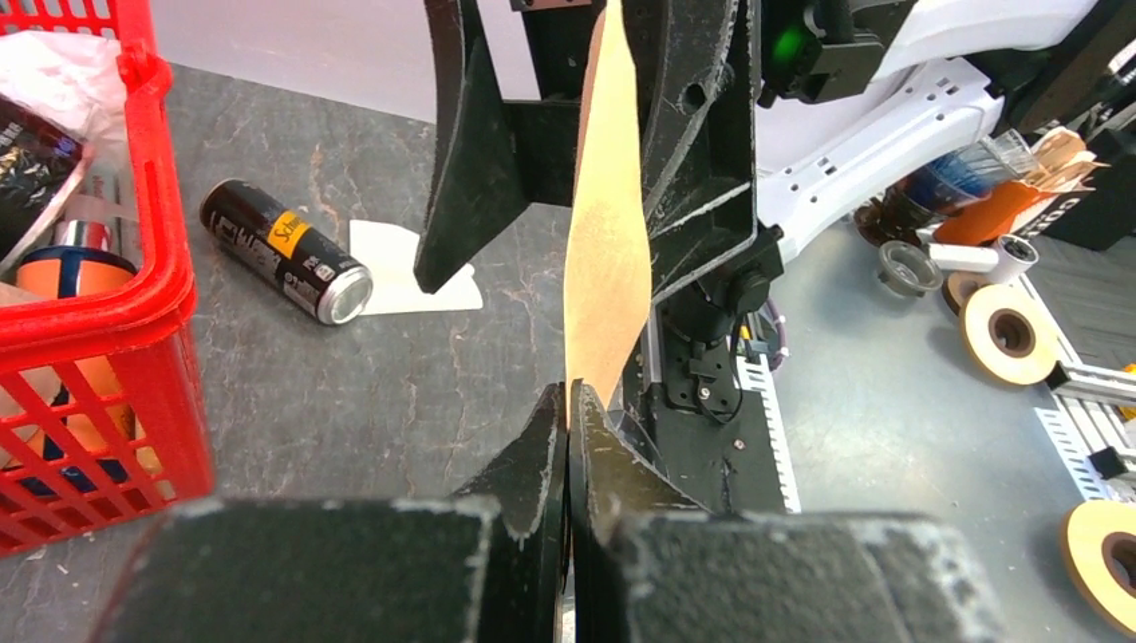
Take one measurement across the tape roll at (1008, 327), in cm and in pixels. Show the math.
Actual span ≈ 11.9 cm
Opposite edges: (970, 297), (1047, 374)
Span in pixels = √((1047 - 970)² + (374 - 297)²) = 109 px
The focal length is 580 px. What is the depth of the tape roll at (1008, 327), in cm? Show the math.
Distance from the camera = focal length · actual span / span in pixels = 580 · 11.9 / 109 = 63.3 cm
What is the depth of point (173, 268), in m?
0.207
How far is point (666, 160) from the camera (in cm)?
18.2
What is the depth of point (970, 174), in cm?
67.2
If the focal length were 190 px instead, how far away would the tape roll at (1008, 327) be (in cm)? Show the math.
Distance from the camera = focal length · actual span / span in pixels = 190 · 11.9 / 109 = 20.7 cm
